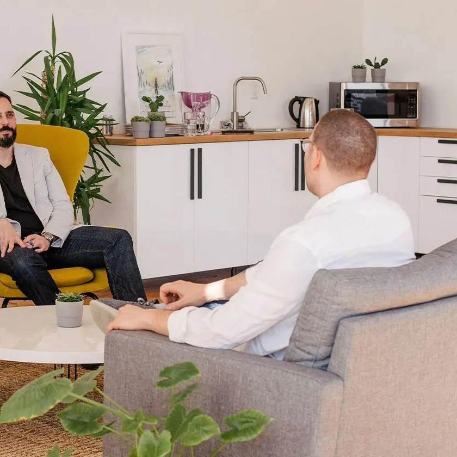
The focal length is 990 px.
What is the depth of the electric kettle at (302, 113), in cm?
667.2
